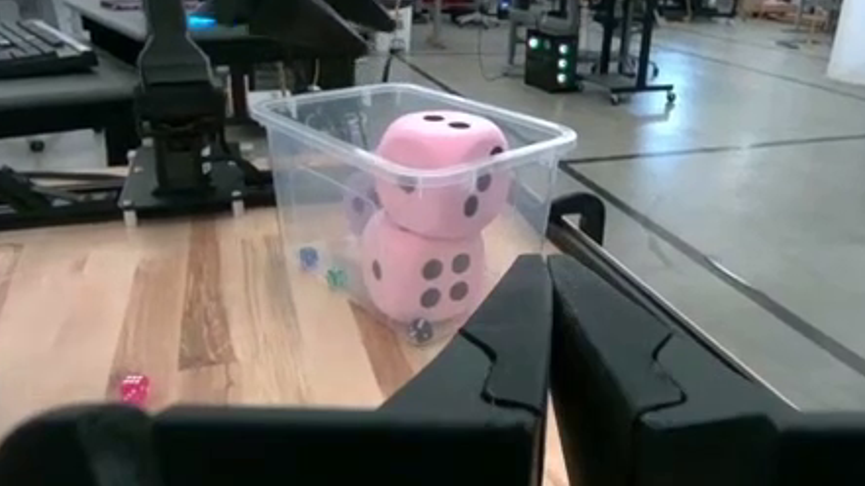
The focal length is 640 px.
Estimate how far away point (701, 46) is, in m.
6.807
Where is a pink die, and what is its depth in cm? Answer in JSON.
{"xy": [420, 273], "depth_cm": 49.9}
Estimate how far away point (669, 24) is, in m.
7.119
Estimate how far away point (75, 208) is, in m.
0.654
